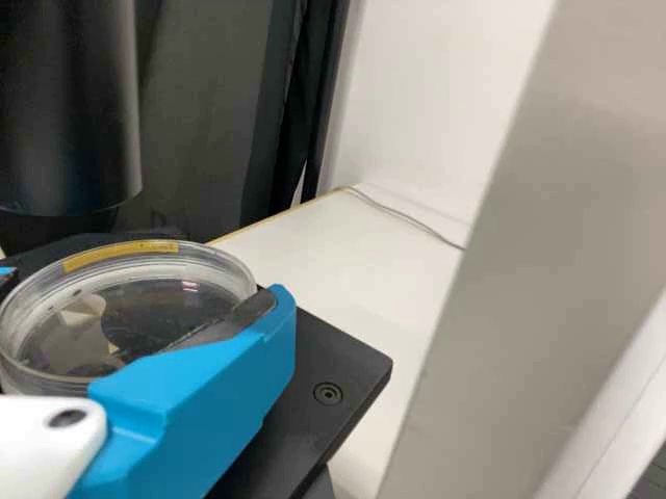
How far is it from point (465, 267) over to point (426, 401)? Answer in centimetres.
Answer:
3.3 centimetres.
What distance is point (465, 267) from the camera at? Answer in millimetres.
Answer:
80 millimetres.
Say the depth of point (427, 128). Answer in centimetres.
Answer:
72.4 centimetres.
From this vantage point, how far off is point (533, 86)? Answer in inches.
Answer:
2.5 inches.
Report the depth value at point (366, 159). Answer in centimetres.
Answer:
80.0 centimetres.
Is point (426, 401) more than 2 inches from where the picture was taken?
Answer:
Yes.
